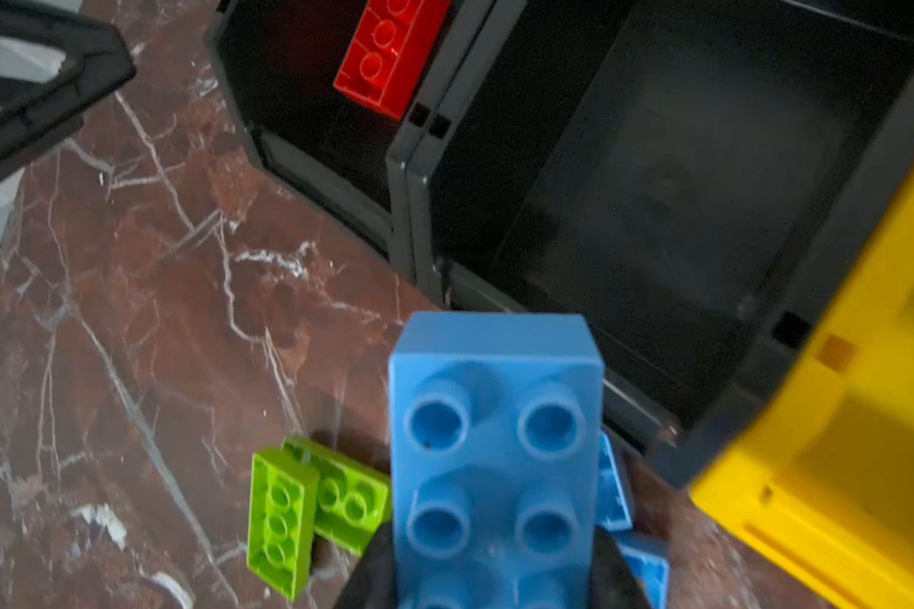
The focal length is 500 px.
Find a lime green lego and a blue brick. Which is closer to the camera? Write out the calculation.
Lime green lego: pixel (352, 499), depth ≈ 23.8 cm
Blue brick: pixel (496, 381), depth ≈ 7.9 cm
Depths: 7.9 < 23.8
Answer: blue brick
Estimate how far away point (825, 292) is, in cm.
11.6
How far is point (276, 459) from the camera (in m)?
0.234
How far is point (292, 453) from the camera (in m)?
0.246
